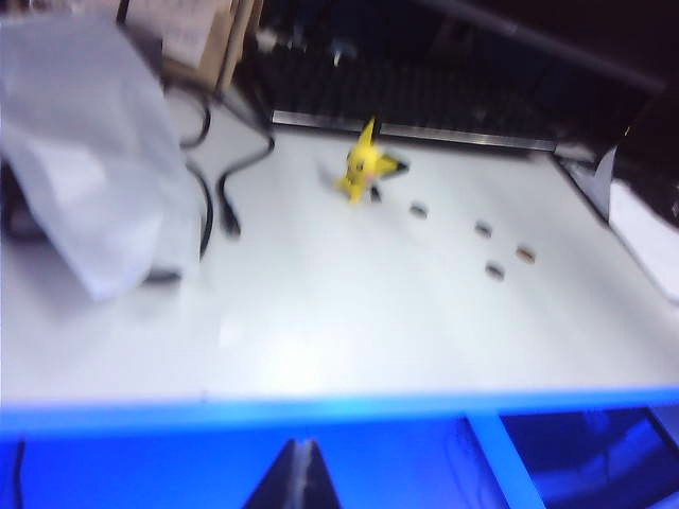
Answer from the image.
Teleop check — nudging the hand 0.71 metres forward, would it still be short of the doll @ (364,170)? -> No.
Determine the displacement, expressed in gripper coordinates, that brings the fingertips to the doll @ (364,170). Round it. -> Right: 0.02 metres; down: 0.06 metres; forward: 0.33 metres.
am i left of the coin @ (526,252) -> Yes.
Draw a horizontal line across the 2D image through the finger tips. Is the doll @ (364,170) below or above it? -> Above.
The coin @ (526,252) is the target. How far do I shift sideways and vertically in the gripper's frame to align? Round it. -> Right: 0.18 metres; down: 0.15 metres.
